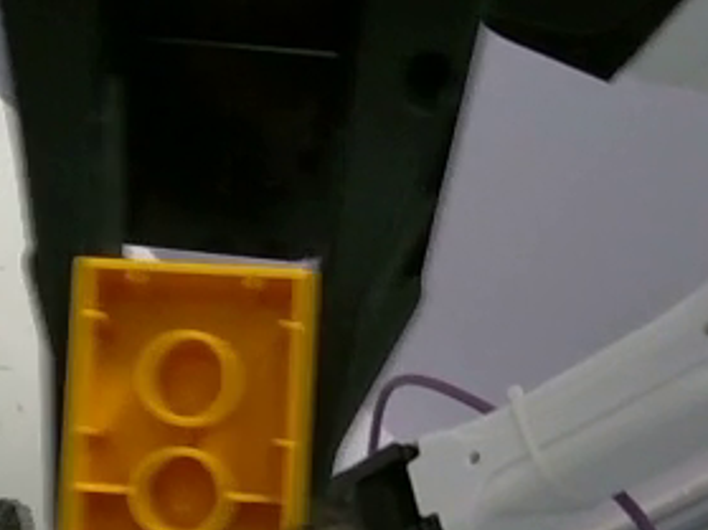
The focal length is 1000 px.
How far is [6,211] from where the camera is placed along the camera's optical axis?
2.071ft

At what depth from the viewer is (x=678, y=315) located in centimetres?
46.5

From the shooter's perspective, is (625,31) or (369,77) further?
(625,31)

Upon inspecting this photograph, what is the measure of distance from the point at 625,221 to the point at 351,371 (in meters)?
0.630

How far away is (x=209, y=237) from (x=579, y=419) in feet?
0.999

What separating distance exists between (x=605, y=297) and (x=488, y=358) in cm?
9.9

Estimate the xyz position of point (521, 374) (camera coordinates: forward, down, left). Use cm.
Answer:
(82.0, 8.8, -13.1)

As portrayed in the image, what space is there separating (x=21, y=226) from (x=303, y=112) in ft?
1.603

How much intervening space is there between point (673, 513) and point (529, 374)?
0.166 metres

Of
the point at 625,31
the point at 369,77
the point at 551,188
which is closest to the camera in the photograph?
the point at 369,77

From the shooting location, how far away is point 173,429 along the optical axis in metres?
0.135

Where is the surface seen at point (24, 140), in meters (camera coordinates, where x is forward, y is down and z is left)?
(0.155, -0.020, 0.052)

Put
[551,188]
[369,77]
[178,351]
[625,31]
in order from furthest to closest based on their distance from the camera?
[551,188] > [625,31] > [369,77] > [178,351]

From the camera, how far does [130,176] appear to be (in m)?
0.196

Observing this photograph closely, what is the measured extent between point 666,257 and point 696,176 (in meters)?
0.061

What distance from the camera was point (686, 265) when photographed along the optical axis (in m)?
0.767

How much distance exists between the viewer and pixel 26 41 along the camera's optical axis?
0.505ft

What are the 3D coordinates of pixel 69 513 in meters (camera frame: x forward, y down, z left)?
(0.130, 0.034, 0.039)

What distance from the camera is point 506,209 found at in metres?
0.768

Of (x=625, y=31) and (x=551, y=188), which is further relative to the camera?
(x=551, y=188)

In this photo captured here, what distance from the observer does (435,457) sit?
51.3 centimetres

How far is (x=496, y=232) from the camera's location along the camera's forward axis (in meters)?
0.777
